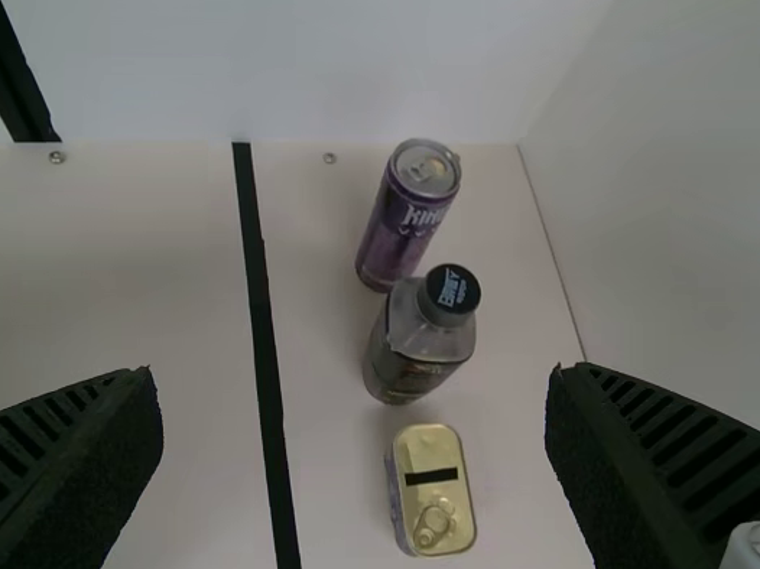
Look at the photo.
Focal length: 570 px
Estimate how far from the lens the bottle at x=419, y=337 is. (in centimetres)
Estimated at 39.1 centimetres.
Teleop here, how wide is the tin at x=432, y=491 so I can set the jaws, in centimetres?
The tin at x=432, y=491: about 6.2 centimetres.
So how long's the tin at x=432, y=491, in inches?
close to 3.9 inches
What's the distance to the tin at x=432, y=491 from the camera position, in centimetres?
Somewhere near 43.8 centimetres.
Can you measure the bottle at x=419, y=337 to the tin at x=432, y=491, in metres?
Around 0.128 metres.
